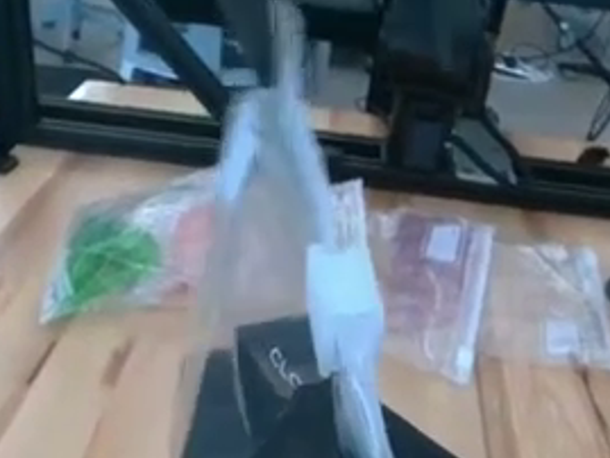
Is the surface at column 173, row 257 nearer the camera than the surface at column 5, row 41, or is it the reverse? The surface at column 173, row 257.
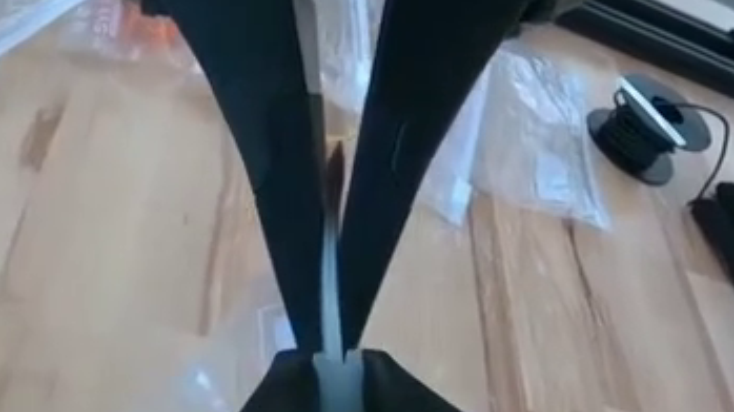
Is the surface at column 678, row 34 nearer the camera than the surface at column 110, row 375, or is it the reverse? The surface at column 110, row 375.
